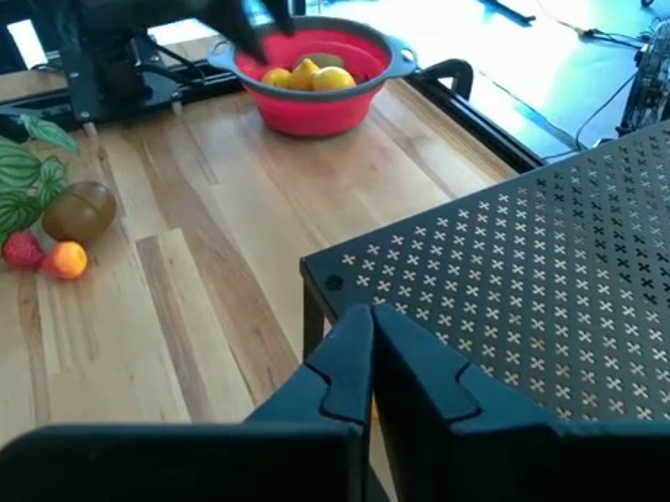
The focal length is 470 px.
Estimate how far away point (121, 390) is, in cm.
35.2
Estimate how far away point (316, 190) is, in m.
0.512
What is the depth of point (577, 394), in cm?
20.8
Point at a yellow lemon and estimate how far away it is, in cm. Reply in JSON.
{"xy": [330, 79], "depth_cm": 53.5}
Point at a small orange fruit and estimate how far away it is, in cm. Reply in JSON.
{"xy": [64, 261], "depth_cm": 40.6}
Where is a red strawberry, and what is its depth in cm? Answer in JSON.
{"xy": [22, 253], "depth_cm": 41.8}
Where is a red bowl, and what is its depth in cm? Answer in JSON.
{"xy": [317, 114], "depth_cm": 52.8}
